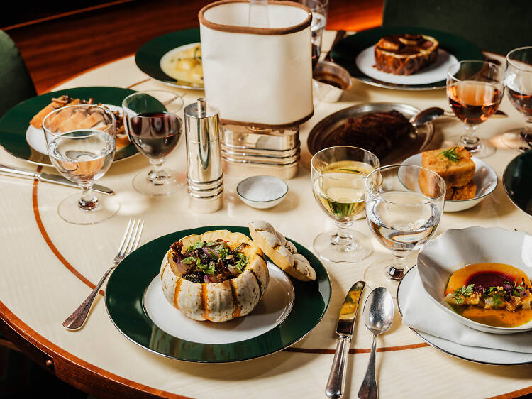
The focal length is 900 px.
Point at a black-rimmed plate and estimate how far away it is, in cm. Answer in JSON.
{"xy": [194, 351], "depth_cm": 100.9}
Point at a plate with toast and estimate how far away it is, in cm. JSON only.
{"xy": [403, 56], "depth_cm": 158.5}
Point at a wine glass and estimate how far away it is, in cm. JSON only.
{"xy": [401, 216], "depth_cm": 109.8}
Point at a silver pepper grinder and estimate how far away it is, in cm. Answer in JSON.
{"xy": [203, 157], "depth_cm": 122.6}
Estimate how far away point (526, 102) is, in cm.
136.3
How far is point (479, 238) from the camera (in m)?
1.120
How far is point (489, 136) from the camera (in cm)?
144.5
